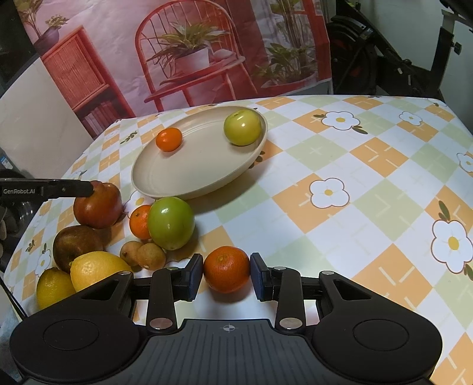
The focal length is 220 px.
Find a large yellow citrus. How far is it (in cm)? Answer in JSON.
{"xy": [94, 266], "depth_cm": 15.9}
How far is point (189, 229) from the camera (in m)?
0.199
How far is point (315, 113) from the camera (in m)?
0.296
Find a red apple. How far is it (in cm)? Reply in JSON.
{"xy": [99, 210], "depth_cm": 23.1}
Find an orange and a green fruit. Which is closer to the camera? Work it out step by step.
Orange: pixel (227, 265), depth ≈ 13.5 cm
Green fruit: pixel (171, 224), depth ≈ 19.0 cm
Compare the depths: 13.5 < 19.0
Answer: orange
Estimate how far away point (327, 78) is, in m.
0.985
